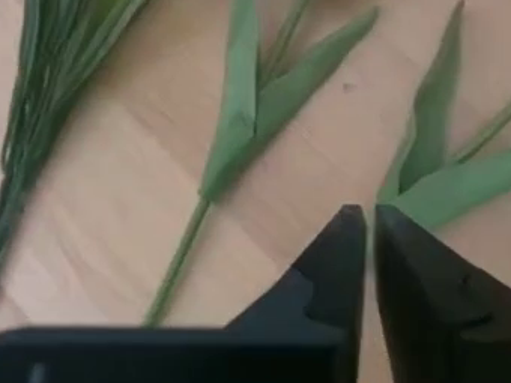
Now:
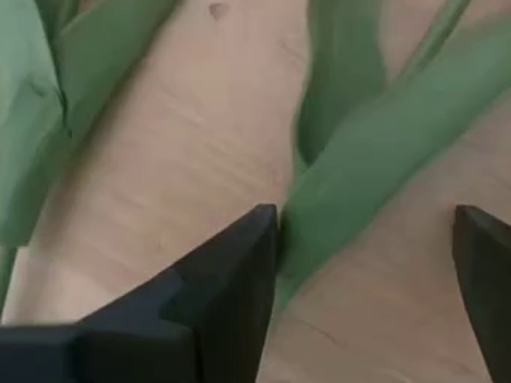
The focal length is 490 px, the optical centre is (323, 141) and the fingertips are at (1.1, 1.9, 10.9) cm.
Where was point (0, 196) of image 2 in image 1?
[209, 174]
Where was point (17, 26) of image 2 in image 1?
[241, 84]
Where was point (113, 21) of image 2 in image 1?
[289, 87]
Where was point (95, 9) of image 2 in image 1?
[282, 80]
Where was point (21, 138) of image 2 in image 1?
[227, 145]
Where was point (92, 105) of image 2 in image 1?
[267, 133]
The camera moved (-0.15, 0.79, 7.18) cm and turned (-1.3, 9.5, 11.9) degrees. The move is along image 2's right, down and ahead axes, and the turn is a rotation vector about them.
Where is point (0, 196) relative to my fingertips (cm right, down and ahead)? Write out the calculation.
Match in image 1: (209, 174)
Lens distortion: small
Without the rotation = (209, 174) rotated by (1.3, -9.5, -11.9) degrees = (129, 197)
Parallax in x = 129 - 0 = 129 px
Pixels from centre = 129 - 323 = -194 px
Depth = (focal length · move right - pixels from centre · move ahead) / parallax = (490 · (-0.15) - (-194) · 7.18) / 129 = (-73.5 - (-1392.92)) / 129 = 1319.42 / 129 = 10.2 cm
Right of the camera = (x - centre x) · depth / focal length = (0 - 323) · 10.2 / 490 = -6.7 cm
Down from the camera = (y - centre y) · depth / focal length = (196 - 141) · 10.2 / 490 = 1.1 cm
Offset = (right, down, depth) - fingertips = (-6.7, 1.1, 10.2) - (1.1, 1.9, 10.9) = (-7.8, -0.8, -0.7) cm
Between the fingers? no
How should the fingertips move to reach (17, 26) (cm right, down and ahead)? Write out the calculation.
Match in image 1: (241, 84)
Lens distortion: small
Without the rotation = (241, 84) rotated by (1.3, -9.5, -11.9) degrees = (143, 98)
Parallax in x = 143 - 17 = 126 px
Pixels from centre = 143 - 323 = -180 px
Depth = (focal length · move right - pixels from centre · move ahead) / parallax = (490 · (-0.15) - (-180) · 7.18) / 126 = (-73.5 - (-1292.4)) / 126 = 1218.9 / 126 = 9.7 cm
Right of the camera = (x - centre x) · depth / focal length = (17 - 323) · 9.7 / 490 = -6.1 cm
Down from the camera = (y - centre y) · depth / focal length = (26 - 141) · 9.7 / 490 = -2.3 cm
Offset = (right, down, depth) - fingertips = (-6.1, -2.3, 9.7) - (1.1, 1.9, 10.9) = (-7.2, -4.2, -1.2) cm
Between the fingers? no
